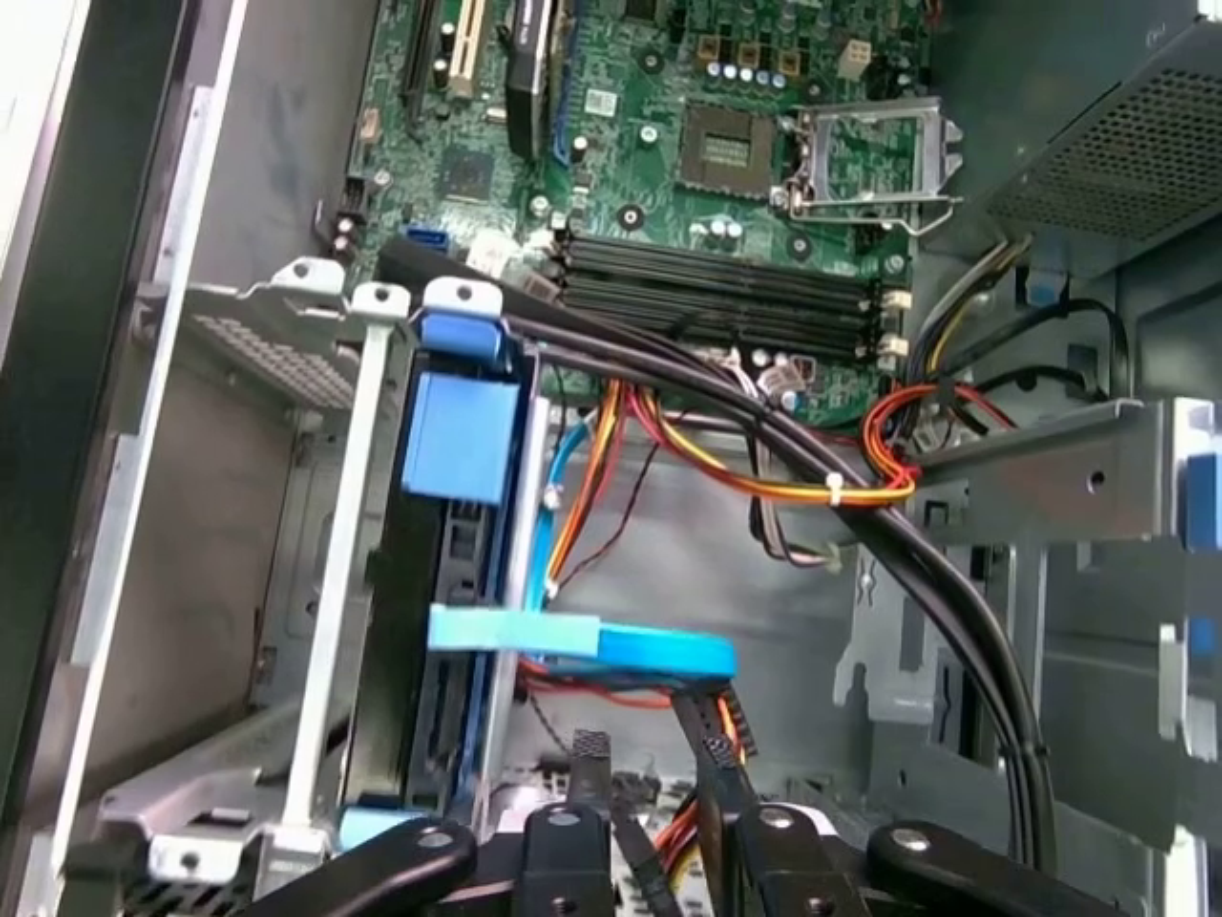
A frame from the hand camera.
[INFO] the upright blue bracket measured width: 2.2 cm.
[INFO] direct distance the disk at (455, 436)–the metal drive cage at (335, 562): 3.7 cm.
